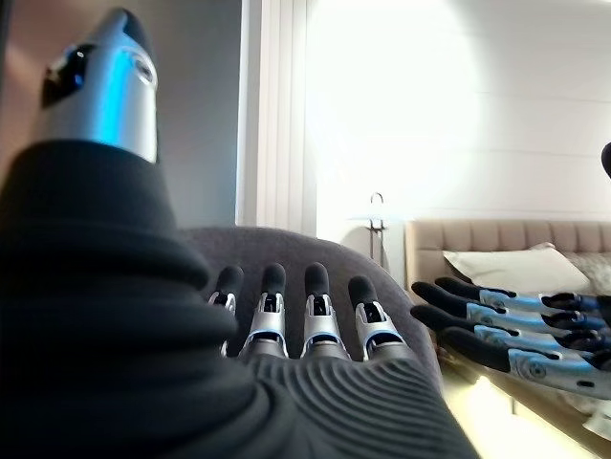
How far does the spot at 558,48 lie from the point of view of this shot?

It's about 2038 mm away.

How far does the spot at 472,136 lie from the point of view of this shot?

It's about 2067 mm away.

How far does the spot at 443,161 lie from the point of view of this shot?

It's about 2071 mm away.

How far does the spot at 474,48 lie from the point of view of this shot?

It's about 1993 mm away.

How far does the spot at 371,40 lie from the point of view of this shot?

It's about 1918 mm away.

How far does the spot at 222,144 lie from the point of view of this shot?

It's about 965 mm away.

